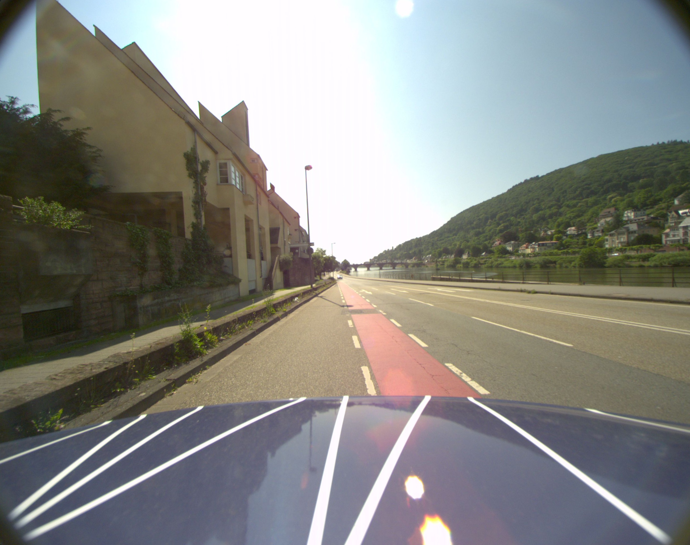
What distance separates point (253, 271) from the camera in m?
18.4

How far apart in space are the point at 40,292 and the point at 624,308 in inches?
695

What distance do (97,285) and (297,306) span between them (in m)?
6.78

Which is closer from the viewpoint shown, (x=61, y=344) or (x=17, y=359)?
(x=17, y=359)

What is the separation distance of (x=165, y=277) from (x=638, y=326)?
600 inches

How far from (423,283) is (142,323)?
28.9m

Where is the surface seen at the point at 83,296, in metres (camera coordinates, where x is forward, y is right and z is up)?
(6.10, -6.61, -0.53)

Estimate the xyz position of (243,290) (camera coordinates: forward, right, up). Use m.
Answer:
(16.03, -6.82, -0.99)

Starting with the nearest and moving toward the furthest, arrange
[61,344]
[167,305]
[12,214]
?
1. [12,214]
2. [61,344]
3. [167,305]

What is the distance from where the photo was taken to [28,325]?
5070mm

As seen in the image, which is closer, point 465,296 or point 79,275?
point 79,275

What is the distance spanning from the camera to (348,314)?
9.66m

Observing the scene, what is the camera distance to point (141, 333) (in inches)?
273

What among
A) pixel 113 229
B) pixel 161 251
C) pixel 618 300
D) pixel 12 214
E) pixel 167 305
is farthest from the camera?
pixel 618 300

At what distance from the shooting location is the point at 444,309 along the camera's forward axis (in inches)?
409

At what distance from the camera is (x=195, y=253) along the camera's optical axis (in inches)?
455

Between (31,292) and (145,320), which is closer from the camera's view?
(31,292)

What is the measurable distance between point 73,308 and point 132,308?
3.79 feet

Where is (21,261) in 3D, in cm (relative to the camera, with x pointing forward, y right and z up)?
(470, -629, 26)

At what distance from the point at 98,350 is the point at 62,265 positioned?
1.99m

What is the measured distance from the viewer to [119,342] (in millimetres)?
6061

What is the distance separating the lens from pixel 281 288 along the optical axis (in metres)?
24.4

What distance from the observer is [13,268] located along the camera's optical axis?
466 centimetres
